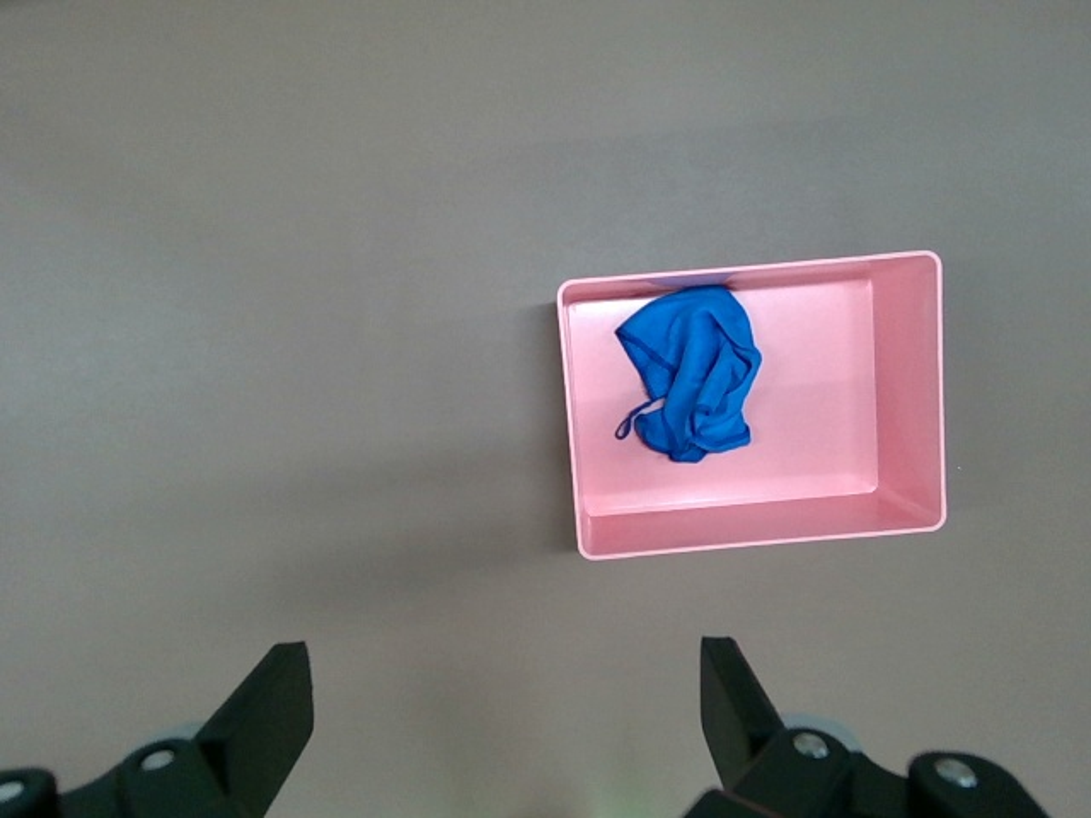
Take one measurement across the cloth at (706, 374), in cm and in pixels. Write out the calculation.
True size ≈ 11.0 cm
Edges: (638, 374), (757, 374)
Apparent size = 757 - 638 = 119 px
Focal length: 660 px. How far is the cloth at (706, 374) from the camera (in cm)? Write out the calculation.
Depth = focal length × true size / apparent size = 660 × 11.0 / 119 = 61.0 cm
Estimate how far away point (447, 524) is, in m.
0.672
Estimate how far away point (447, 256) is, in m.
0.641
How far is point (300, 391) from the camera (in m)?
0.658
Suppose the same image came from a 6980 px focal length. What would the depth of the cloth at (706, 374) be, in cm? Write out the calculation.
Depth = focal length × true size / apparent size = 6980 × 11.0 / 119 = 645.2 cm
